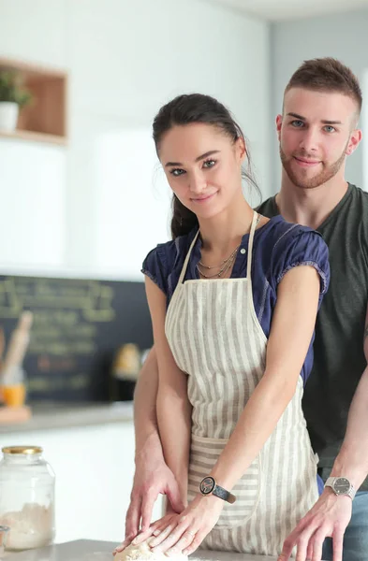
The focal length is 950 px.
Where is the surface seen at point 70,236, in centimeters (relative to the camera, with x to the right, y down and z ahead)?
(-48, -19, 400)

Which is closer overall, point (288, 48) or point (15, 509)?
point (15, 509)

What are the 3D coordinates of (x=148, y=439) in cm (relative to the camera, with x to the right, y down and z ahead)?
(-6, 29, 172)

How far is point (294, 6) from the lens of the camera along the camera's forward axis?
457 centimetres

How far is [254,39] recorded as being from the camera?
485 centimetres

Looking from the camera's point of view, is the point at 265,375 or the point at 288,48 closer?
the point at 265,375

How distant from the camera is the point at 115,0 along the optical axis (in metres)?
4.18

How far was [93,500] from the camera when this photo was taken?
370 cm

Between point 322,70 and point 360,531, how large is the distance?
895 mm

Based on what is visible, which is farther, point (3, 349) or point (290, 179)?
point (3, 349)

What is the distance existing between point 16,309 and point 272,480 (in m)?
2.70

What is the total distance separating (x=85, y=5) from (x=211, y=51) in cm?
79

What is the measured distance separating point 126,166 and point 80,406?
111 cm

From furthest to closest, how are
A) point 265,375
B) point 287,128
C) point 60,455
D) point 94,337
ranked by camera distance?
point 94,337, point 60,455, point 287,128, point 265,375

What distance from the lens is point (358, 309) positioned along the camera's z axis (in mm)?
1849

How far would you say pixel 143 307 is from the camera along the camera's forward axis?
4.67 metres

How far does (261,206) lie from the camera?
80.1 inches

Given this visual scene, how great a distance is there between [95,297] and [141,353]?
35 centimetres

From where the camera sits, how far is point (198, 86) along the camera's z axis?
454cm

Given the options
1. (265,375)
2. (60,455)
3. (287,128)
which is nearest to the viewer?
(265,375)

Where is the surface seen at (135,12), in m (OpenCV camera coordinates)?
(-0.22, -1.21, 4.26)

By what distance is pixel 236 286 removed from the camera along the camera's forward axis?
162 centimetres

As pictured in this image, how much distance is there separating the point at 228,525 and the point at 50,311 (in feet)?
9.09
